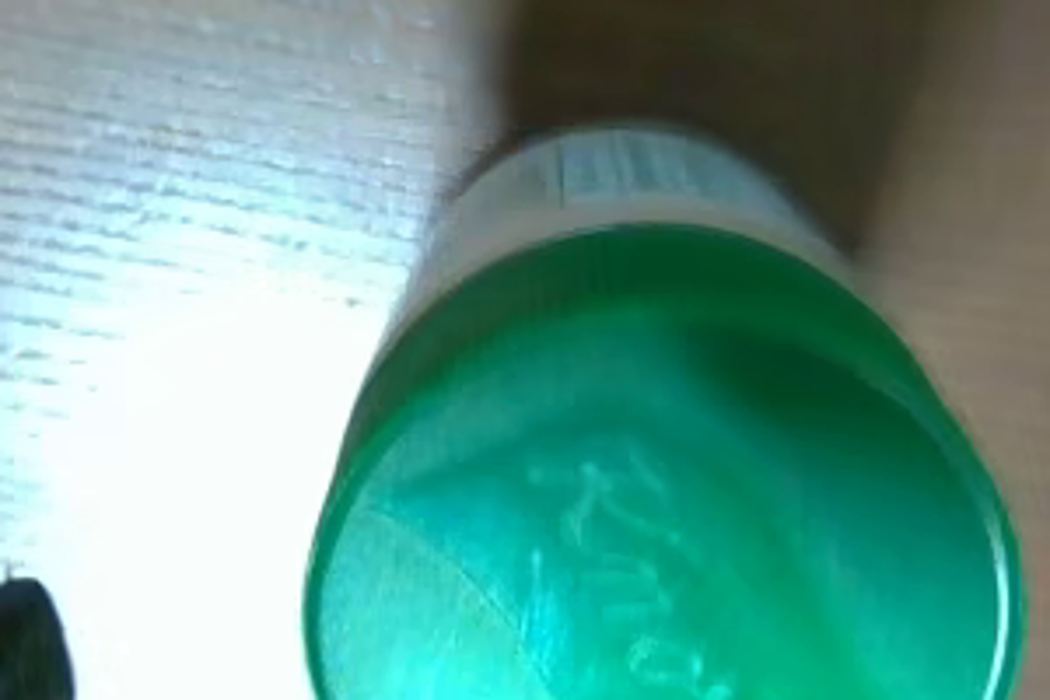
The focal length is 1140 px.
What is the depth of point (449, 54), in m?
0.171
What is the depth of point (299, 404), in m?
0.185
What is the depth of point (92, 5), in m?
0.168
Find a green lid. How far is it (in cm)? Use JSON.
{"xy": [663, 617], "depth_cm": 9.6}
